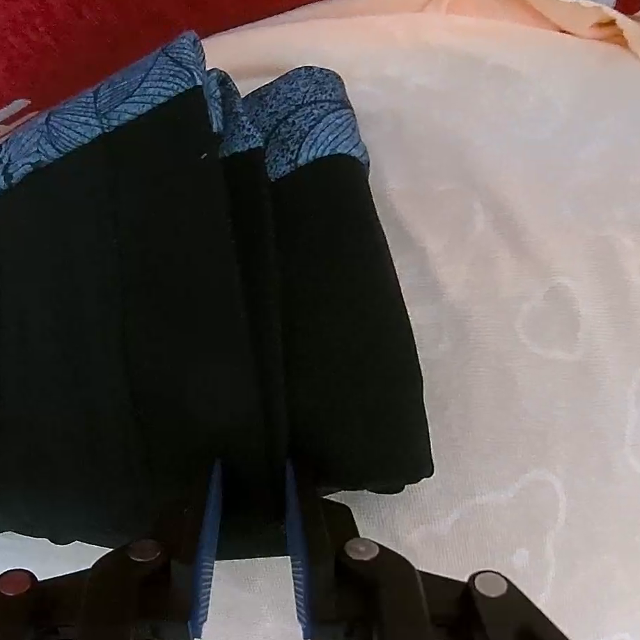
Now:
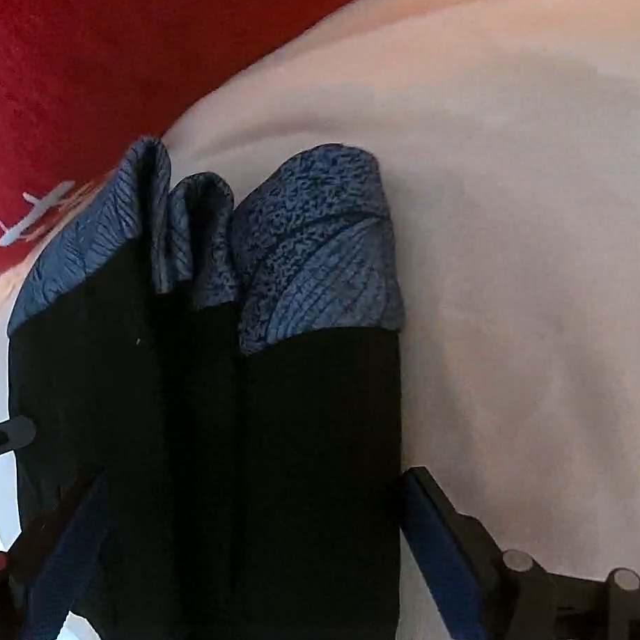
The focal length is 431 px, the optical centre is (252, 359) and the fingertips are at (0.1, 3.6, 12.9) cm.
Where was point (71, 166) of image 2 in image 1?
[41, 83]
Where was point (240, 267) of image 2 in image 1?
[260, 127]
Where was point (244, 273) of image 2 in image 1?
[263, 130]
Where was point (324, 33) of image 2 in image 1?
[300, 15]
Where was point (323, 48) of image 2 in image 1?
[299, 23]
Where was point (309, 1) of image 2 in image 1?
out of view
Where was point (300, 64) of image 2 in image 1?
[278, 30]
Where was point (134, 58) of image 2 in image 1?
out of view
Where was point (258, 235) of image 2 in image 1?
[277, 106]
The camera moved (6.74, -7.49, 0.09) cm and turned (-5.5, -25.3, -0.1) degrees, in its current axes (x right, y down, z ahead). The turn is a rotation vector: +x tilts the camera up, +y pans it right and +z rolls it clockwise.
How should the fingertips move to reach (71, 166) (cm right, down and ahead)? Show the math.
In image 1: (41, 83)
Lens distortion: too large to triangulate
Depth by eye ≈ 21.8 cm
Right of the camera ≈ -10.6 cm
Down from the camera ≈ -11.3 cm
From the fingertips = (right, down, depth) - fingertips = (-10.6, -11.3, 21.8) - (0.1, 3.6, 12.9) = (-10.7, -14.9, 8.9) cm
Would closing now pinch that exact spot? no
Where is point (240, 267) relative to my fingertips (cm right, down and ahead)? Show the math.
In image 1: (260, 127)
Lens distortion: large, but it mostly cancels out here
With the camera's turn undone = (260, 127) rotated by (5.5, 25.3, 0.1) degrees = (474, 37)
Shift in x = 474 - 240 = 234 px
Pixels from centre = 474 - 252 = 222 px
Depth = (focal length × move right - pixels from centre × move ahead) / shift = (431 × 6.74 - 222 × 0.09) / 234 = (2904.94 - 19.98) / 234 = 2884.96 / 234 = 12.3 cm
Right of the camera = (x - centre x) × depth / focal length = (240 - 252) × 12.3 / 431 = -0.3 cm
Down from the camera = (y - centre y) × depth / focal length = (267 - 359) × 12.3 / 431 = -2.6 cm
From the fingertips = (right, down, depth) - fingertips = (-0.3, -2.6, 12.3) - (0.1, 3.6, 12.9) = (-0.4, -6.2, -0.6) cm
Would closing now pinch that exact spot? no
